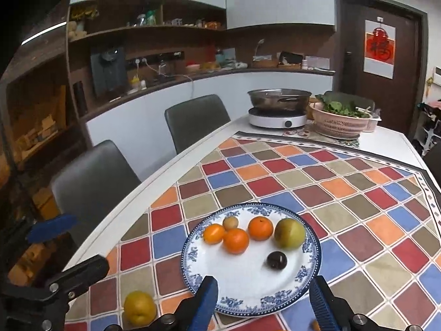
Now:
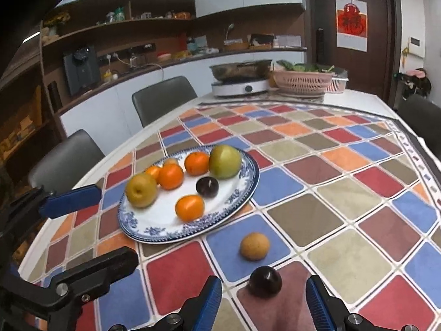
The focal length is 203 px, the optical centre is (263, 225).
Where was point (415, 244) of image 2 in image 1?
[430, 315]
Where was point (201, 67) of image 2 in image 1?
[230, 82]
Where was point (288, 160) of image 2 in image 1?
[340, 230]
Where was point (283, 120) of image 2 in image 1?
[327, 172]
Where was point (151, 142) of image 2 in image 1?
[194, 178]
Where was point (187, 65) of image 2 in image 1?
[216, 79]
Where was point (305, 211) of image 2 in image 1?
[357, 289]
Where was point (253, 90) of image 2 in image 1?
[292, 125]
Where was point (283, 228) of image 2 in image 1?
hidden
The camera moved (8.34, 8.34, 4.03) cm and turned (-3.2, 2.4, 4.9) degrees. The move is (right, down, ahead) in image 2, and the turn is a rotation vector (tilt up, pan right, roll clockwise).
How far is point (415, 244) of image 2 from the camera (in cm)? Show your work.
Same point in image 1: (430, 315)
Lens distortion: too large to triangulate
Estimated depth ≈ 19.0 cm
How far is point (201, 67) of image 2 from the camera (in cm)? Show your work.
Same point in image 1: (230, 82)
Lens distortion: too large to triangulate
Estimated depth ≈ 132.1 cm
